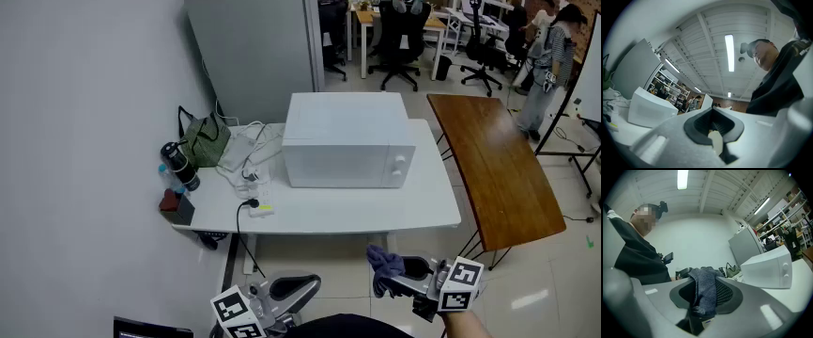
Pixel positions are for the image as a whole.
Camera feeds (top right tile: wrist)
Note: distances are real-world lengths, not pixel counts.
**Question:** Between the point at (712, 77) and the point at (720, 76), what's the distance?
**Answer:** Approximately 0.65 m.

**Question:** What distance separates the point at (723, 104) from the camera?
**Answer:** Around 4.36 m.

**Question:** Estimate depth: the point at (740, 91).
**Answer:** Roughly 3.51 m from the viewpoint.

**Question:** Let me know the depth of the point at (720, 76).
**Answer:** It's about 2.50 m away.

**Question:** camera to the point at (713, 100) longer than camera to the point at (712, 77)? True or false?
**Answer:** True

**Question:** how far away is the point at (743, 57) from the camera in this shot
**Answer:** Around 1.14 m.

